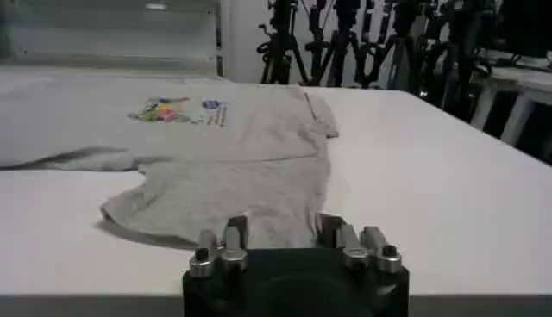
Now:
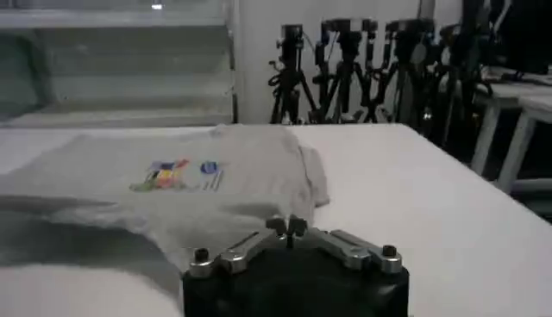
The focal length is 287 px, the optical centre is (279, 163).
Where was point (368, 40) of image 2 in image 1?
[366, 10]
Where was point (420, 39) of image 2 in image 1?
[421, 10]
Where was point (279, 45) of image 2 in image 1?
[271, 6]
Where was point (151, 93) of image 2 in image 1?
[126, 53]
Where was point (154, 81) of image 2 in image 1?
[131, 39]
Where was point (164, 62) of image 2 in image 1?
[142, 18]
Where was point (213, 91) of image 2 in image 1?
[196, 56]
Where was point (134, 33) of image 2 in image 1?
out of view
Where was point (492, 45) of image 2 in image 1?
[495, 22]
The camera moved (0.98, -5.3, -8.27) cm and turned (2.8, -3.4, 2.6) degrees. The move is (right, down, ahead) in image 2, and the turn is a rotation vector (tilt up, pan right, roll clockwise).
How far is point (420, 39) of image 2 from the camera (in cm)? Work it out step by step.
In image 1: (421, 10)
Lens distortion: small
With the camera's turn undone = (421, 10) rotated by (-2.8, 3.4, -2.6) degrees = (432, 17)
Shift in y = 17 - 39 = -22 px
Pixels from centre = 17 - 163 = -146 px
Depth = (focal length * move down - pixels from centre * move ahead) / shift = (287 * (-5.3) - (-146) * (-8.27)) / (-22) = (-1521.1 - 1207.42) / (-22) = -2728.52 / (-22) = 124.0 cm
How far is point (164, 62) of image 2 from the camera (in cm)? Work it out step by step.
In image 1: (142, 18)
Lens distortion: small
With the camera's turn undone = (142, 18) rotated by (-2.8, 3.4, -2.6) degrees = (159, 44)
Shift in y = 44 - 62 = -18 px
Pixels from centre = 44 - 163 = -119 px
Depth = (focal length * move down - pixels from centre * move ahead) / shift = (287 * (-5.3) - (-119) * (-8.27)) / (-18) = (-1521.1 - 984.13) / (-18) = -2505.23 / (-18) = 139.2 cm
